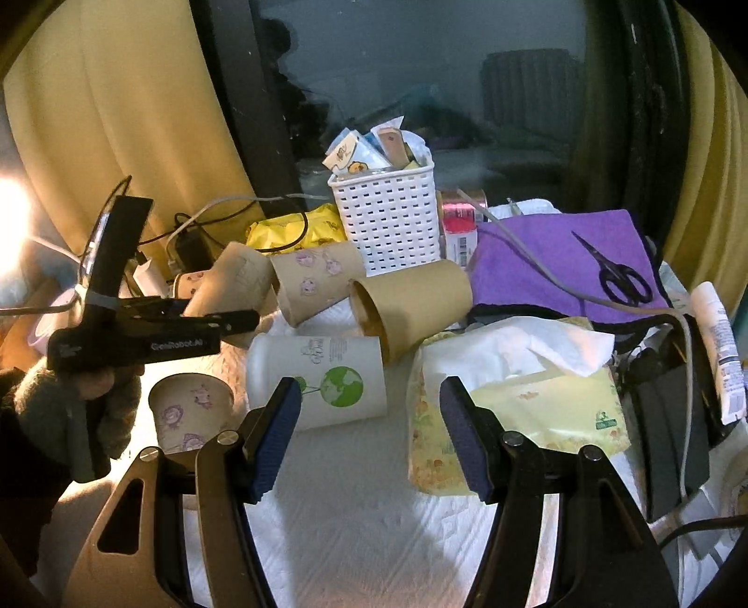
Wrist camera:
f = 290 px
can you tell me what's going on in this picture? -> a gripper reaches over a cluttered table by a dark window, with paper cups, a pack of tissues, a white basket and a purple cloth, while a hand on the left holds another black device.
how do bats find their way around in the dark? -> most of them make high-pitched sounds and listen for the echoes.
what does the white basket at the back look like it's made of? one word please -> plastic
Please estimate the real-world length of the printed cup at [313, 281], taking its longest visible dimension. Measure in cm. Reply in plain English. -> Approximately 8.1 cm.
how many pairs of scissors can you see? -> just one pair
